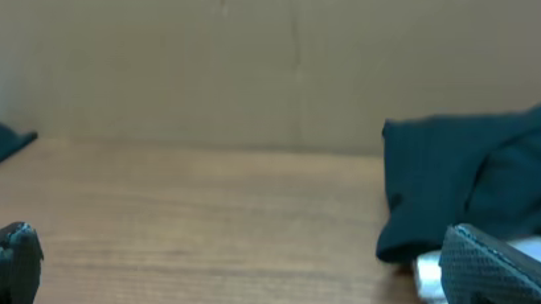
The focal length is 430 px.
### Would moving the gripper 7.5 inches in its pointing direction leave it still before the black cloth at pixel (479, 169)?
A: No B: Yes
B: Yes

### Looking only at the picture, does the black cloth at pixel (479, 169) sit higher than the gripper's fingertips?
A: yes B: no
A: yes

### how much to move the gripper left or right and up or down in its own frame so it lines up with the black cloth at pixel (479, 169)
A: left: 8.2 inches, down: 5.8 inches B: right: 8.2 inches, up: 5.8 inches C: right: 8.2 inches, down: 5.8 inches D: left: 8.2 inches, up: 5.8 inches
C: right: 8.2 inches, down: 5.8 inches

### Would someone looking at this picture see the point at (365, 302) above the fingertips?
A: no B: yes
A: no

